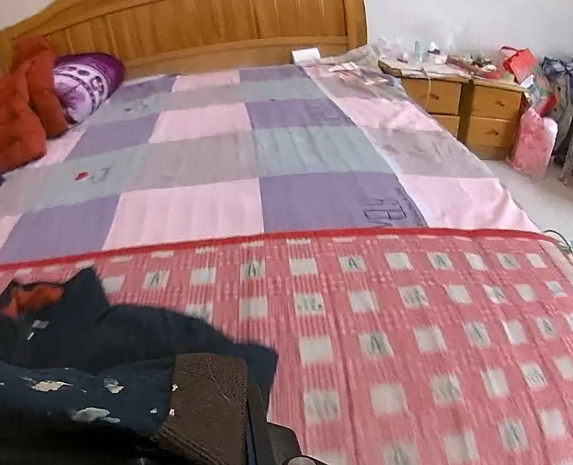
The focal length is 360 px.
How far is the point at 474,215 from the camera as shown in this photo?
72.2 centimetres

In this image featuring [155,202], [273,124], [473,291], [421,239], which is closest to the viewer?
[473,291]

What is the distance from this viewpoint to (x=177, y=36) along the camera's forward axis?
1637 millimetres

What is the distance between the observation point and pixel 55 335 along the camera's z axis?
0.421m

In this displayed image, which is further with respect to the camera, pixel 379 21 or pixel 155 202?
pixel 379 21

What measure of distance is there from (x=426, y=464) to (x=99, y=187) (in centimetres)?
91.4

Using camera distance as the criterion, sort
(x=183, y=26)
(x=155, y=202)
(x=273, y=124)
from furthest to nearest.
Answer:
(x=183, y=26) → (x=273, y=124) → (x=155, y=202)

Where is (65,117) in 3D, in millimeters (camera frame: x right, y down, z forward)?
(-855, -515, 1226)

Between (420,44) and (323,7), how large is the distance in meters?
0.579

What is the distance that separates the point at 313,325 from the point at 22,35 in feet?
7.114

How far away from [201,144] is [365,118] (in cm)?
53.0

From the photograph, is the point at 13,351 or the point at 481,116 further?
the point at 481,116

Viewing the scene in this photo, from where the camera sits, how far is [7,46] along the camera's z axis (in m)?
1.441

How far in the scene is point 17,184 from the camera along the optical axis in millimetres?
939

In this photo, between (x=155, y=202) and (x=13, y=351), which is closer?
(x=13, y=351)

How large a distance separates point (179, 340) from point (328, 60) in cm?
171.6

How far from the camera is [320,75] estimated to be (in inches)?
62.33

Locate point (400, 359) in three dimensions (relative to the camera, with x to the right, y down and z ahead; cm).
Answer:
(15.4, 15.7, 43.7)

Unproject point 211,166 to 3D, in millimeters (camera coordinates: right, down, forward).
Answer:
(-179, -168, 880)

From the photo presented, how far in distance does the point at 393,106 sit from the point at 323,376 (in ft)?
3.705

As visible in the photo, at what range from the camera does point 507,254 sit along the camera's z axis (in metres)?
0.620

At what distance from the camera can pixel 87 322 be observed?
1.481 feet

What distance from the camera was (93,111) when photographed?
1.380 metres
